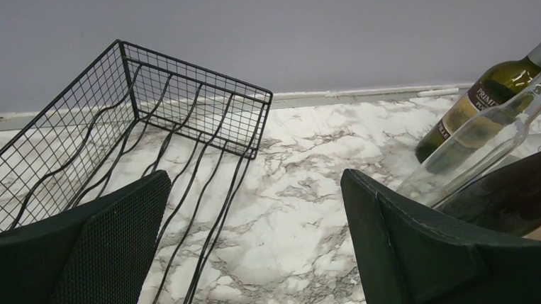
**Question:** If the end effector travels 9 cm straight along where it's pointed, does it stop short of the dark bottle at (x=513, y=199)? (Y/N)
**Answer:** N

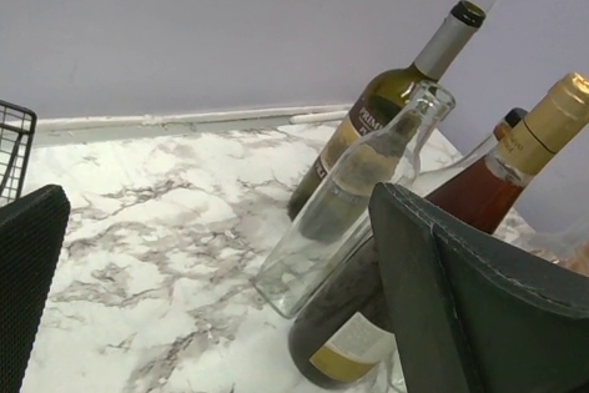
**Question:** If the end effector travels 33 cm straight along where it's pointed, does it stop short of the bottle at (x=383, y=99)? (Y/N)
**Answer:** N

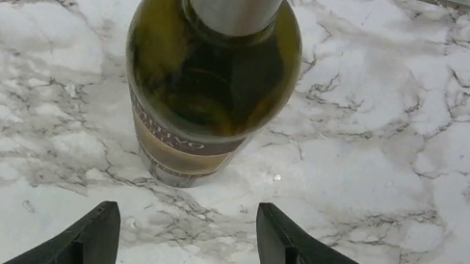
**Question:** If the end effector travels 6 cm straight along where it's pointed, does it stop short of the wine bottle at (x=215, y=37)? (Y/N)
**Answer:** N

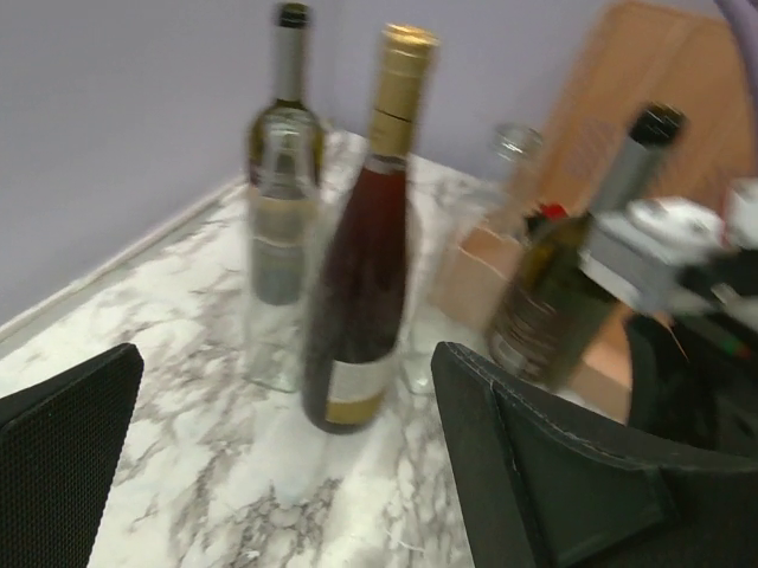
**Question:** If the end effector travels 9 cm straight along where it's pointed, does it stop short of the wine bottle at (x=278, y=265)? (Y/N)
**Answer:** Y

